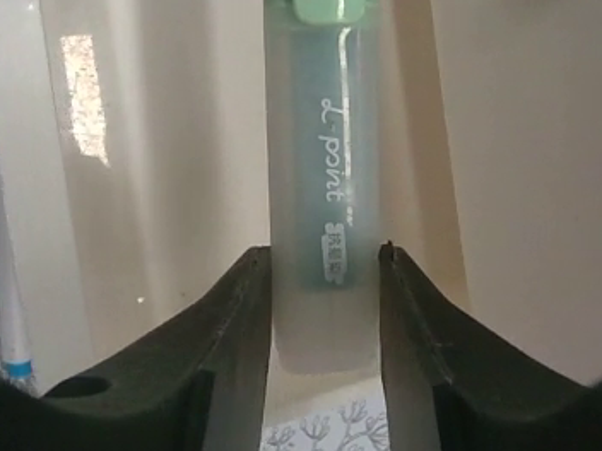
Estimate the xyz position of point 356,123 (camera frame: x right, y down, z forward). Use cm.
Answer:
(1.1, -2.0, 13.3)

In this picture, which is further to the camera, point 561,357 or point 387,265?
point 561,357

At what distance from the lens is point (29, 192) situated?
152 millimetres

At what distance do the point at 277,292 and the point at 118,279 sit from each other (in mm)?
97

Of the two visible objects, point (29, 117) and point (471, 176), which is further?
point (471, 176)

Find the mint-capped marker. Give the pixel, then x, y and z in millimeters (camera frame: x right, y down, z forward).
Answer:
(318,65), at (4, -32, 131)

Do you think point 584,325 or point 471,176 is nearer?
point 584,325

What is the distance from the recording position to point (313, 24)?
12.9 centimetres

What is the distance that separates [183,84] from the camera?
0.222 m

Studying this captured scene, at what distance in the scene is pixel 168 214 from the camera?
22.5 cm

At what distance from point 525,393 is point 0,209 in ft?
0.860

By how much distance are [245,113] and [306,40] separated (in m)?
0.105

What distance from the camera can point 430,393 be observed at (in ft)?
0.237

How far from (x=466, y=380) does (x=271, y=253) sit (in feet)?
0.228

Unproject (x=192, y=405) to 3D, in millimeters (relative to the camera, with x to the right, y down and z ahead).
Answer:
(-11, 17, 67)

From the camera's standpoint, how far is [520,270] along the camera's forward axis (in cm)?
17.3

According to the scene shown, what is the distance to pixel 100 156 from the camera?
21.3 centimetres

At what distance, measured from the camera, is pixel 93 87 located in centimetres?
21.0
